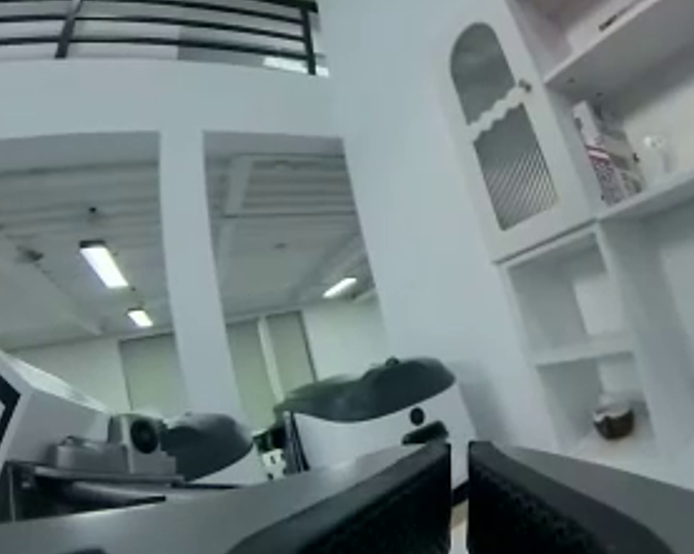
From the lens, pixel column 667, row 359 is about 0.6 m away.
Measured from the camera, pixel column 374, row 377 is 1.1 m away.
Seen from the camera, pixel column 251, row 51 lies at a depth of 2.5 m.
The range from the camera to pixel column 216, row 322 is 1.8 m.
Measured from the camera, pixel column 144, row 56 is 2.3 m away.
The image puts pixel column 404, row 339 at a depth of 1.9 m.
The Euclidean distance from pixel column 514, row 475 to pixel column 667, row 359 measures 0.8 m.
